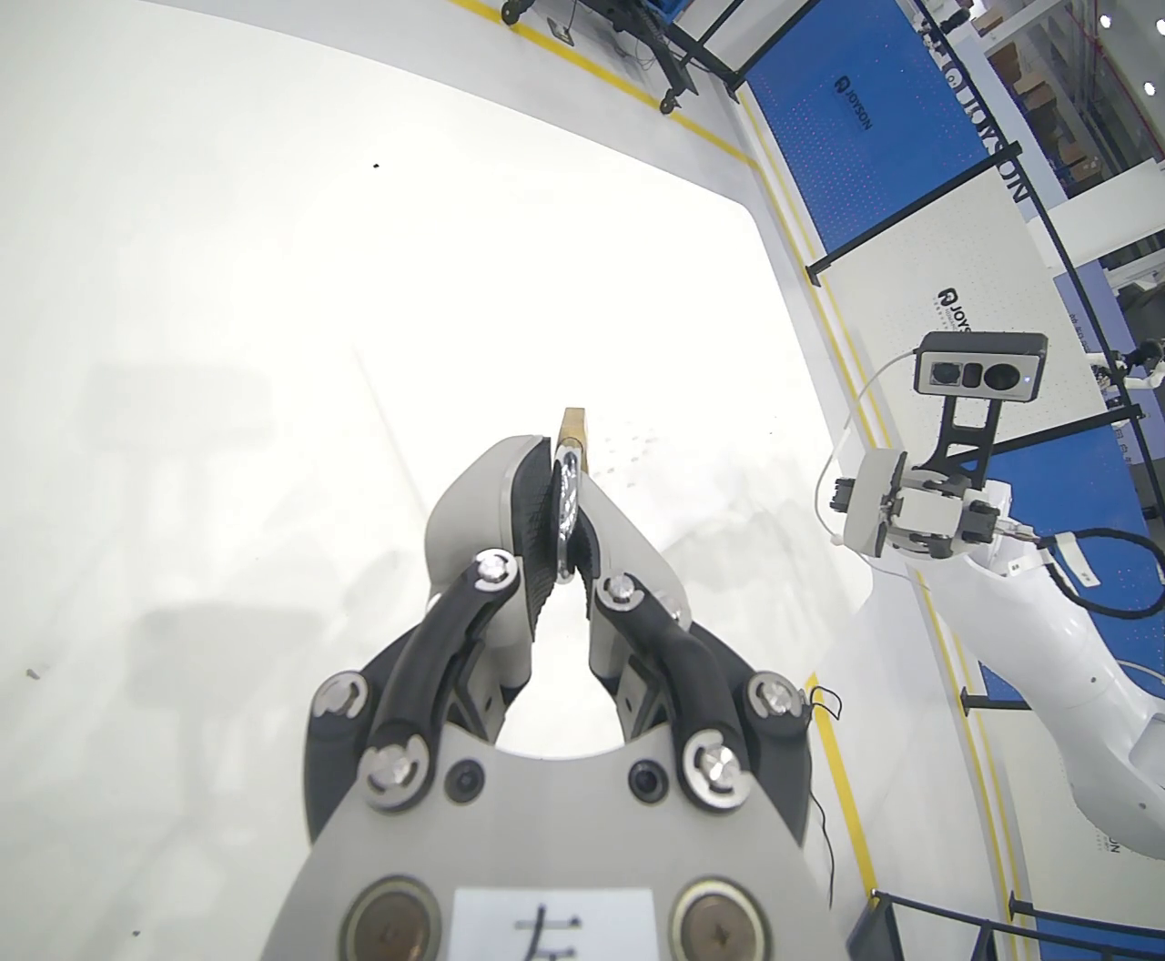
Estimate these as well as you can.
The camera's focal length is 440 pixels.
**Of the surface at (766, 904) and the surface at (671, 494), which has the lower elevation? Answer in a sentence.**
The one that's lower is the surface at (671, 494).

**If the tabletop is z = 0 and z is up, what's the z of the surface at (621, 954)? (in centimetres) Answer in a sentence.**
Relative to the tabletop, the height of the surface at (621, 954) is 19.5 cm.

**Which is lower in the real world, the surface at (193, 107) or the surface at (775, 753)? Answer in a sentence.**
The one that's lower is the surface at (193, 107).

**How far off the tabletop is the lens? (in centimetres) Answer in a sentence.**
The camera is 23.6 cm above the tabletop.

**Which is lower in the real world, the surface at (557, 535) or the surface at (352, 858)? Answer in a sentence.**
Of the surface at (557, 535) and the surface at (352, 858), the surface at (557, 535) is lower.

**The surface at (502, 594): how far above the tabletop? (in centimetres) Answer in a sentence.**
The surface at (502, 594) is 15.5 cm above the tabletop.

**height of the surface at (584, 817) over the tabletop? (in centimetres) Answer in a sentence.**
Relative to the tabletop, the height of the surface at (584, 817) is 18.4 cm.

